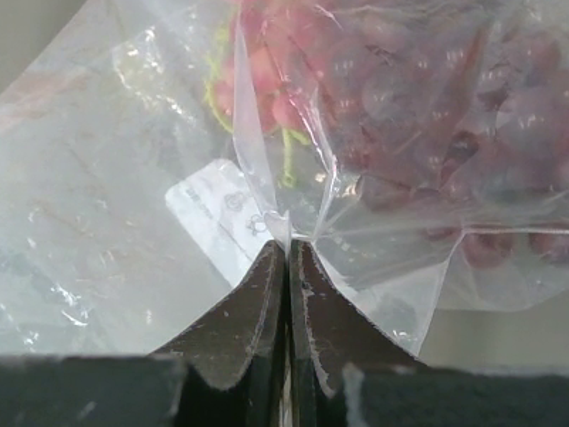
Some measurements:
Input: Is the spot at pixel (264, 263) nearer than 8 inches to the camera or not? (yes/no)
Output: Yes.
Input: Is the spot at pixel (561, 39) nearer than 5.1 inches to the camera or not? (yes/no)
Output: No.
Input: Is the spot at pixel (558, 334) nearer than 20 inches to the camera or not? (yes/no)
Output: Yes.
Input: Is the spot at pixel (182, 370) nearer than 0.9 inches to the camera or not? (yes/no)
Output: No.
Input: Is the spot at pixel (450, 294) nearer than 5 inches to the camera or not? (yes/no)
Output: No.
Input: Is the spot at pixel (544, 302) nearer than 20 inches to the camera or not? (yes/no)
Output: Yes.
